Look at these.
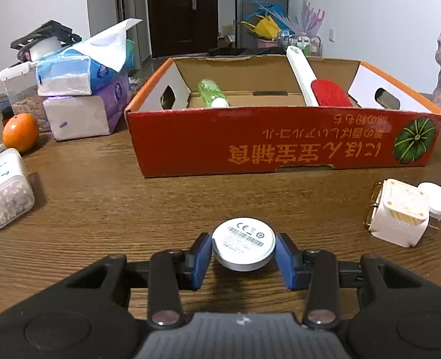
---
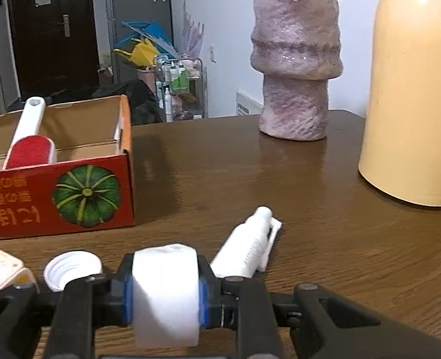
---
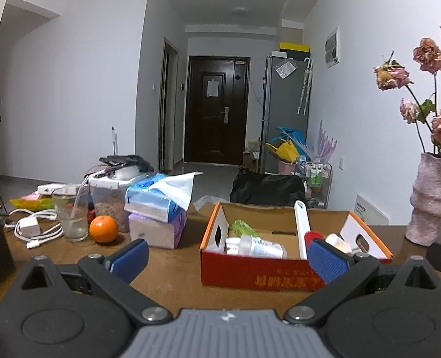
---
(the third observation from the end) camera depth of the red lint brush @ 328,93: 290 millimeters.
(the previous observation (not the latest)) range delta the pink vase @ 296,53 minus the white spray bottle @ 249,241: 184 millimeters.
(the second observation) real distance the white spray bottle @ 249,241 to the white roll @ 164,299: 136 millimeters.
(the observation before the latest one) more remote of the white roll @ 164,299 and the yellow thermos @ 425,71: The yellow thermos.
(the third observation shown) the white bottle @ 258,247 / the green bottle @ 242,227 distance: 145 millimeters.
